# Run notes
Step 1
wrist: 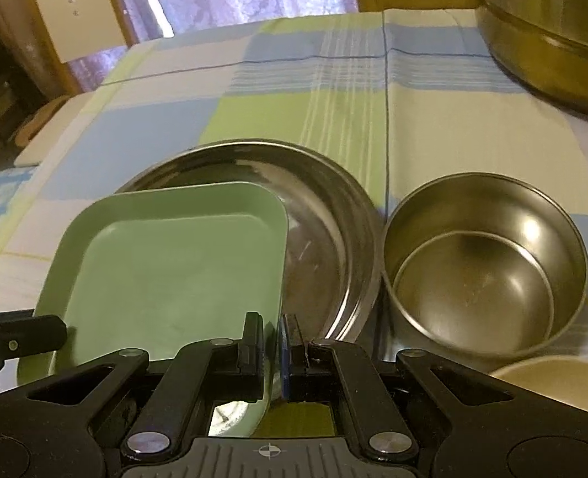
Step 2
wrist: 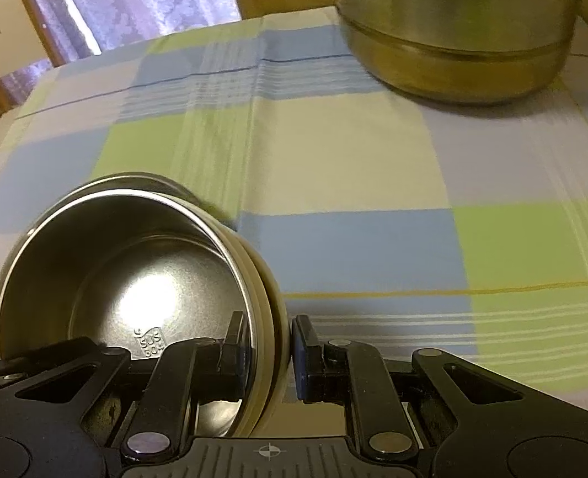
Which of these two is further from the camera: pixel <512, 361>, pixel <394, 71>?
Pixel <394, 71>

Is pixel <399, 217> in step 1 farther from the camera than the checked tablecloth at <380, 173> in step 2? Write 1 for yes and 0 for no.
0

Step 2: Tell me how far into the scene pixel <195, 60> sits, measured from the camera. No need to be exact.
50cm

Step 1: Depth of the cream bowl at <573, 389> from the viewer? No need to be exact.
16cm

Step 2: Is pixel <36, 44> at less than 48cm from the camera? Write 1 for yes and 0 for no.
0

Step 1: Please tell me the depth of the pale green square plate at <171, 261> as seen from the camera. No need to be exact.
19cm

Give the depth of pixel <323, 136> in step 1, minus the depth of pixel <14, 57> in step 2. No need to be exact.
-76cm

